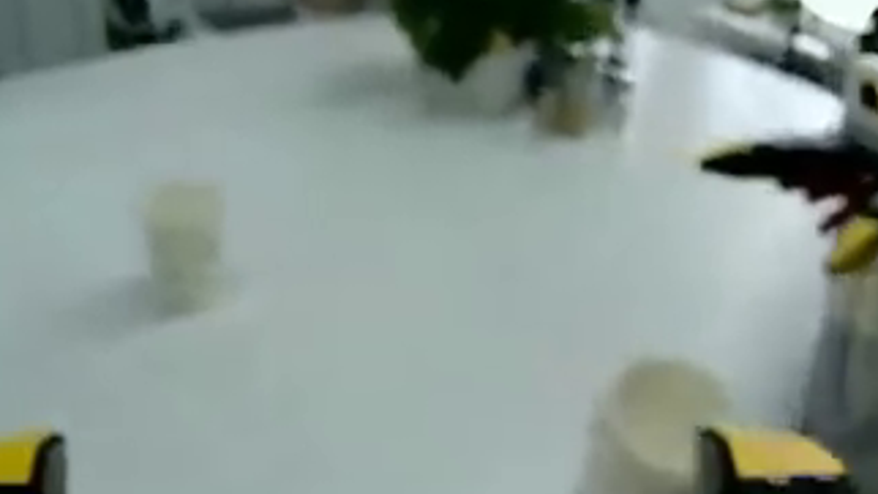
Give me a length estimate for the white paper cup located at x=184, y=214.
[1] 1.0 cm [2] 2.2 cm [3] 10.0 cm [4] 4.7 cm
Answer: [3] 10.0 cm
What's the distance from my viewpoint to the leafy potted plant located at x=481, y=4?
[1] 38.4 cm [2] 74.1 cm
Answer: [2] 74.1 cm
